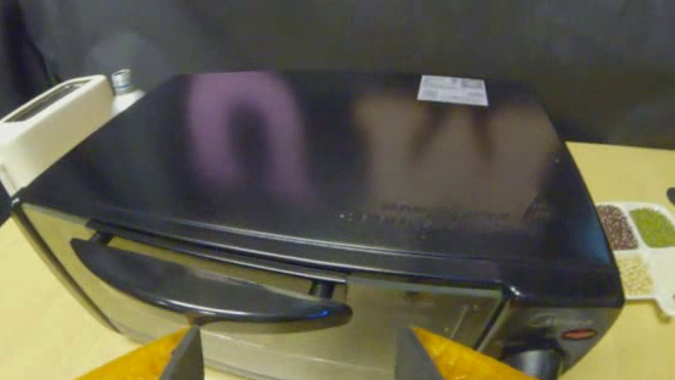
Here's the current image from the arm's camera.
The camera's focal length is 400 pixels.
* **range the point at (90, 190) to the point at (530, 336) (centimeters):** 23.1
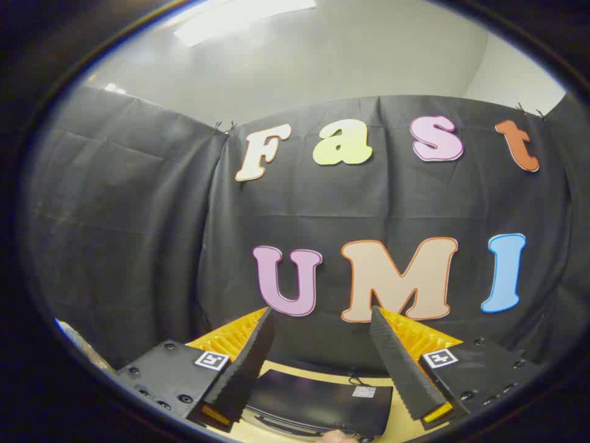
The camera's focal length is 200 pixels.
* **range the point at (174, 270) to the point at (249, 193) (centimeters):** 51.9
